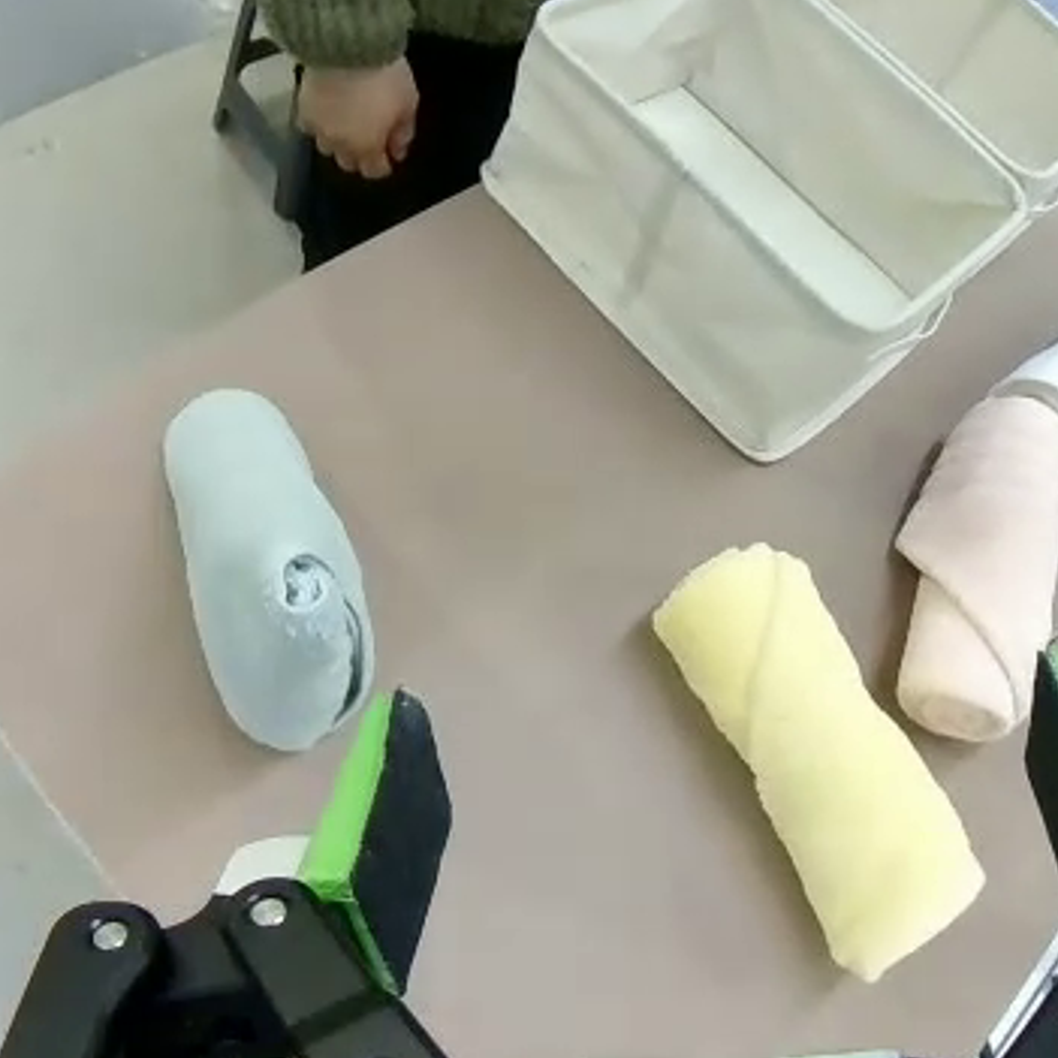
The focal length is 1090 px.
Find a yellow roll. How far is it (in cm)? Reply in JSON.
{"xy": [821, 752], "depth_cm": 49.8}
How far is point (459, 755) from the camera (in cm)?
51.4
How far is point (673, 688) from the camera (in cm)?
56.9
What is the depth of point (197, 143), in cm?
173.9
